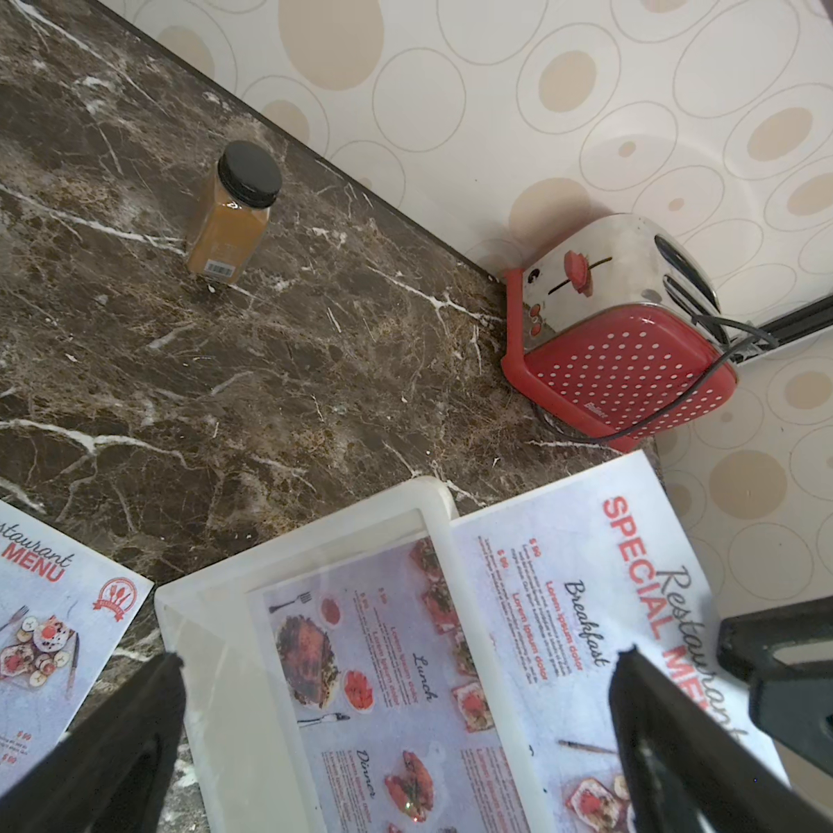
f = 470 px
the whitish menu holder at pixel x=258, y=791 L-R distance from jaws - left: 7.1 centimeters
the whitish menu holder approach-axis distance ahead of gripper - 7.3 centimeters
